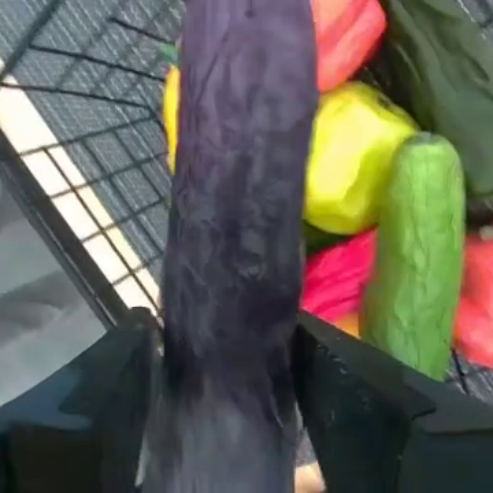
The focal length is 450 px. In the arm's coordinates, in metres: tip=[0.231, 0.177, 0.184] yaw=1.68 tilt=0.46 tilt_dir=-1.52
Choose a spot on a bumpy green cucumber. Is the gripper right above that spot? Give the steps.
Bumpy green cucumber: at (412, 254)
Where the gripper would land: (225, 324)
Error right in the image ≈ 0.043 m
Error up in the image ≈ -0.007 m (measured parallel to the ground, though from here the point appears above the landing spot)
Image right, in the arm's axes = (cos(yaw), sin(yaw)) = (cos(1.68), sin(1.68)) = (-0.109, 0.994)
Image up, in the arm's axes = (-sin(yaw), cos(yaw)) = (-0.994, -0.109)
Move = error right * image right + error up * image up = 0.043 * (-0.109, 0.994) + (-0.007) * (-0.994, -0.109) = (0.002, 0.044) m
Target = tip + move = (0.231, 0.177) + (0.002, 0.044) = (0.233, 0.221) m
Length of the move = sqrt(0.002^2 + 0.044^2) = 0.044 m
Lined up (within 0.02 m)? 0.044 >= 0.02, so no
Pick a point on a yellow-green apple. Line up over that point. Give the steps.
Yellow-green apple: at (351, 159)
Where the gripper would land: (225, 324)
Error right in the image ≈ 0.012 m
Error up in the image ≈ 0.026 m
Image right, in the arm's axes = (cos(yaw), sin(yaw)) = (cos(1.68), sin(1.68)) = (-0.109, 0.994)
Image up, in the arm's axes = (-sin(yaw), cos(yaw)) = (-0.994, -0.109)
Move = error right * image right + error up * image up = 0.012 * (-0.109, 0.994) + 0.026 * (-0.994, -0.109) = (-0.027, 0.009) m
Target = tip + move = (0.231, 0.177) + (-0.027, 0.009) = (0.204, 0.186) m
Length of the move = sqrt((-0.027)^2 + 0.009^2) = 0.028 m
Lined up already (within 0.02 m)? 0.028 >= 0.02, so no
